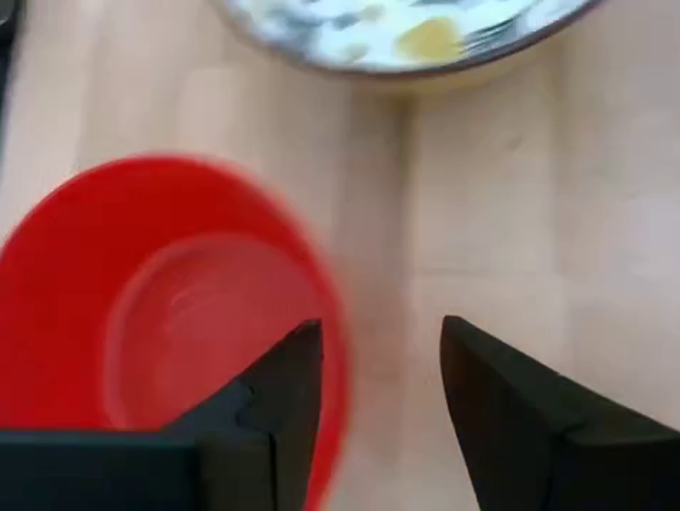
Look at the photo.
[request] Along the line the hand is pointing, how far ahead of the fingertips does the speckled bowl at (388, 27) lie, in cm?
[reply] 7.2
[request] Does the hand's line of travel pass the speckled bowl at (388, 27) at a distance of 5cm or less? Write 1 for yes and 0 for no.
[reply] 0
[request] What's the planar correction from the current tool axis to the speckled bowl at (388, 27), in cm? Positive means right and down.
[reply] [0.8, -7.3]
